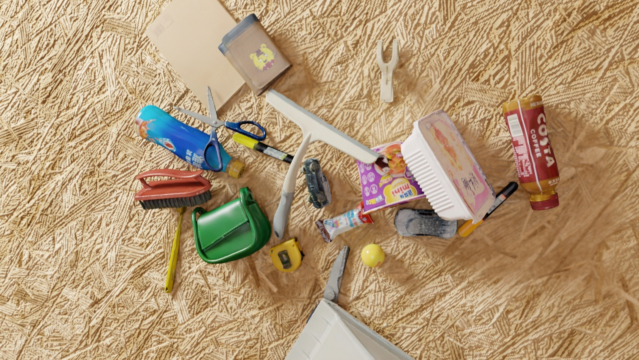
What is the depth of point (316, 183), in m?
0.787
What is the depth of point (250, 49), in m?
0.786
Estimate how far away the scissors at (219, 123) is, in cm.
81.5
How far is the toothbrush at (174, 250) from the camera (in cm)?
89.5
